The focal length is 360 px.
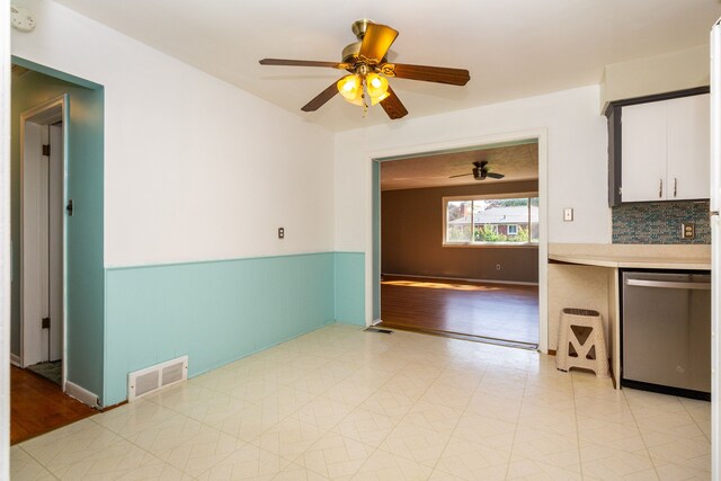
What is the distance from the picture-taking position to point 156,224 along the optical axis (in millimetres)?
2469

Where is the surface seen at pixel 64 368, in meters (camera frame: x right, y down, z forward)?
(-2.04, 0.89, 2.45)

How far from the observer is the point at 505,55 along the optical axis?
2586 mm

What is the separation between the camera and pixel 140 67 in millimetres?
2391

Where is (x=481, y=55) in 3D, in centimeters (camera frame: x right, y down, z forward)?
(88, -135, 259)

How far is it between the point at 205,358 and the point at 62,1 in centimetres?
245

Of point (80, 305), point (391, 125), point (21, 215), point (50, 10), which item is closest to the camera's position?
point (50, 10)

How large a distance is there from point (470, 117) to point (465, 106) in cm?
13

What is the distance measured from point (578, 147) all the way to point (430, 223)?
5927mm

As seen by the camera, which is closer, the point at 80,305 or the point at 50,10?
the point at 50,10

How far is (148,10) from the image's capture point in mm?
2062

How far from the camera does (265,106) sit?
3.39 metres

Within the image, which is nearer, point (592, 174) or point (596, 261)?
point (596, 261)

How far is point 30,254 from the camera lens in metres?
2.90

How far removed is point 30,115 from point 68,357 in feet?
6.12

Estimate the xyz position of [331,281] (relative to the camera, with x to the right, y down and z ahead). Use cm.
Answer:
(-35, 50, 436)

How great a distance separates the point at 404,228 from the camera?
940 cm

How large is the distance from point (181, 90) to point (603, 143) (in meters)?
3.44

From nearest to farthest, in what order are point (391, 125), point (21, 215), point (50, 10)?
point (50, 10)
point (21, 215)
point (391, 125)

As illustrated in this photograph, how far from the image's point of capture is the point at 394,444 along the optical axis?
72.4 inches

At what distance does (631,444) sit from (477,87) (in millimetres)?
2743

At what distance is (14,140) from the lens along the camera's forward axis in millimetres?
3141
